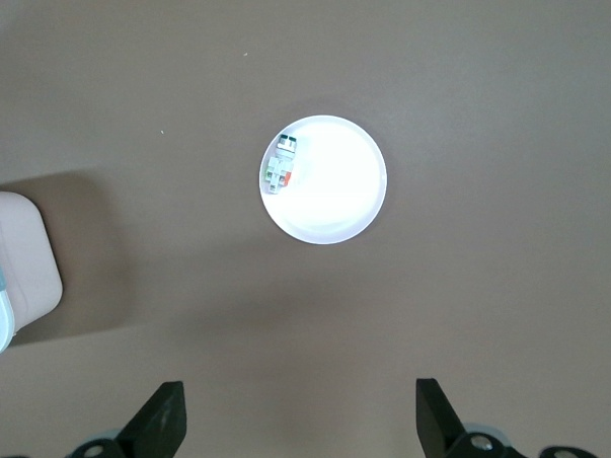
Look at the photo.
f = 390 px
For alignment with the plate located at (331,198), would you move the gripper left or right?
right
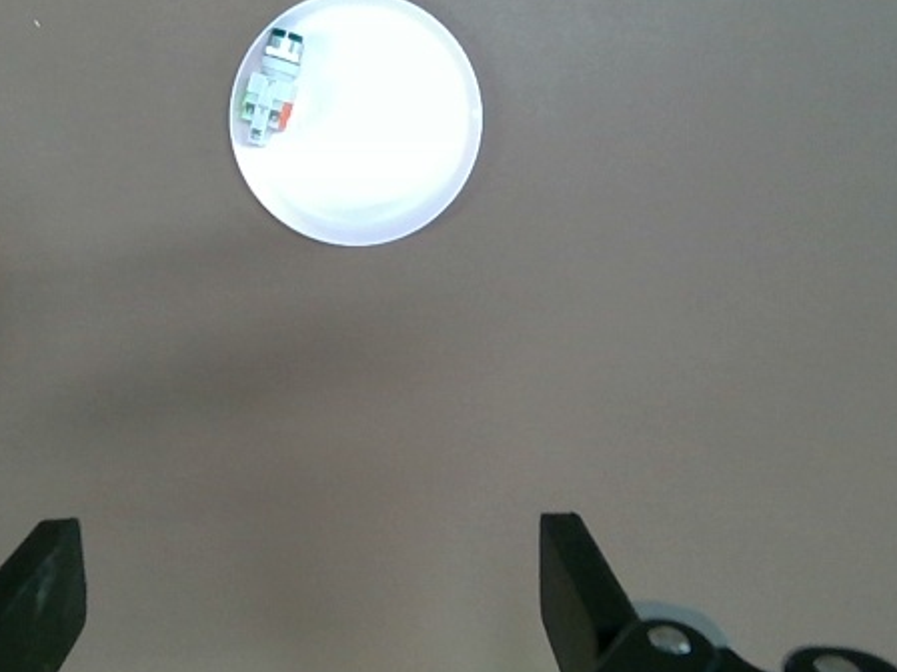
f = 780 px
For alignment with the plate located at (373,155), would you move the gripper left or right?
right
